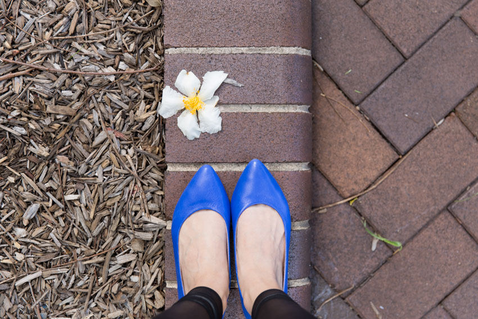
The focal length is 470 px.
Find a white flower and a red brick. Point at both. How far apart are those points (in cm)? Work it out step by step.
White flower: at (194, 103), depth ≈ 62.6 cm
Red brick: at (252, 75), depth ≈ 62.6 cm
Difference across the image ≈ 8.5 cm
Depth difference = 62.6 - 62.6 = 0.0 cm
Distance = √(difference across the image² + depth difference²) = √(8.5² + 0.0²) = 8.5 cm
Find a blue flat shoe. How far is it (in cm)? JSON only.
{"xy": [195, 202], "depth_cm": 66.3}
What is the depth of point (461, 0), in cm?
69.4
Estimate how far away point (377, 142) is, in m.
0.70
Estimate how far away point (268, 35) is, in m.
0.62
